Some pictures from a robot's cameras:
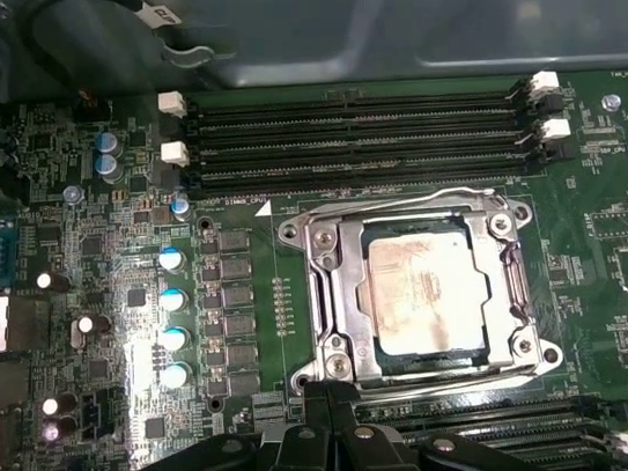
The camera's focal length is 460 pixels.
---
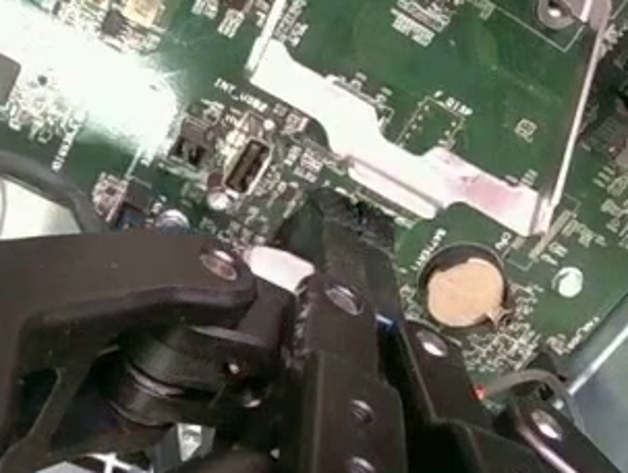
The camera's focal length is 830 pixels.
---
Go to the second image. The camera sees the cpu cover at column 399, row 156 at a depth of 19.0 cm.
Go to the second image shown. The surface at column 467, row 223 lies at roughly 20.5 cm from the camera.
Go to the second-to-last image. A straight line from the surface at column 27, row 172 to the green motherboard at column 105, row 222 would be 3.8 cm long.
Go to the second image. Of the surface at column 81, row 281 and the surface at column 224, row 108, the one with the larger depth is the surface at column 224, row 108.
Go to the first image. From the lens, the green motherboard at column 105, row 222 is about 17.2 cm away.
